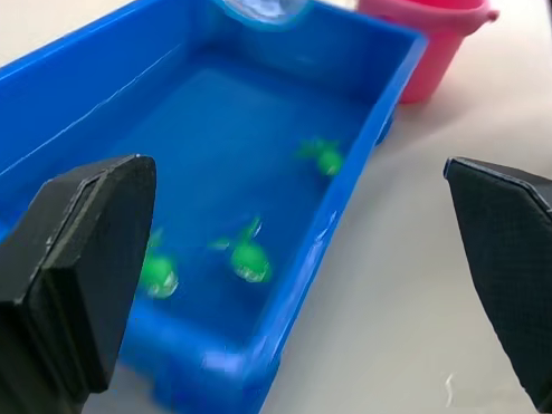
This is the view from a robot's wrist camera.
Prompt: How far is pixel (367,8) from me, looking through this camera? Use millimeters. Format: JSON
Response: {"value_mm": 317}

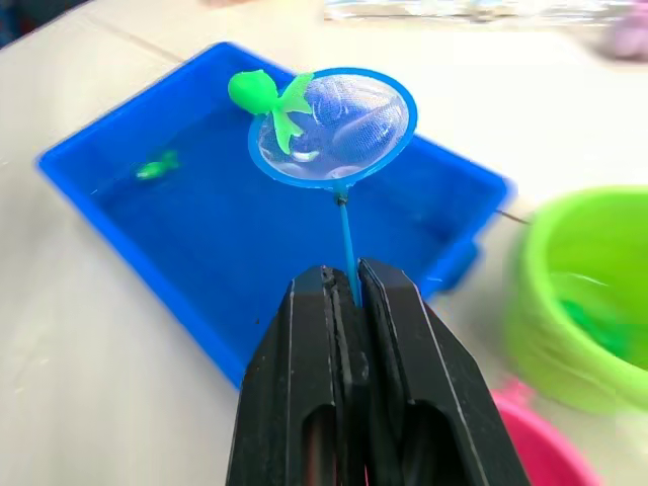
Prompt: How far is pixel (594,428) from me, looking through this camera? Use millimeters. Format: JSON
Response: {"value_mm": 207}

